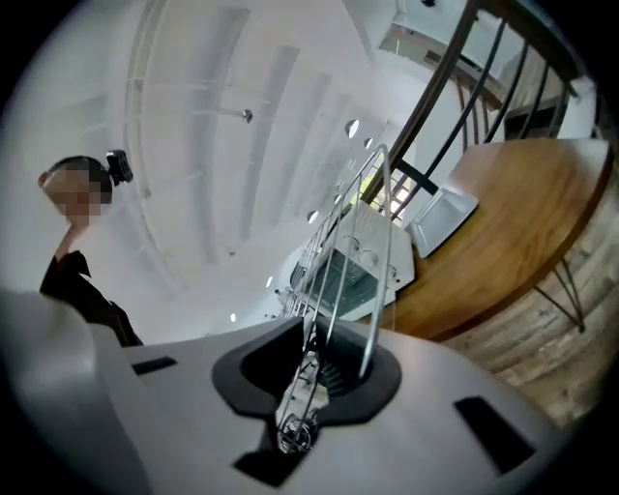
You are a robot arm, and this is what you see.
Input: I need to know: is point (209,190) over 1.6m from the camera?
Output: yes
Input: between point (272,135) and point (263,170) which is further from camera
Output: point (263,170)
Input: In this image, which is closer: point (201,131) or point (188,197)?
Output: point (201,131)
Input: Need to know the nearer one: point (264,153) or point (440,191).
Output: point (440,191)
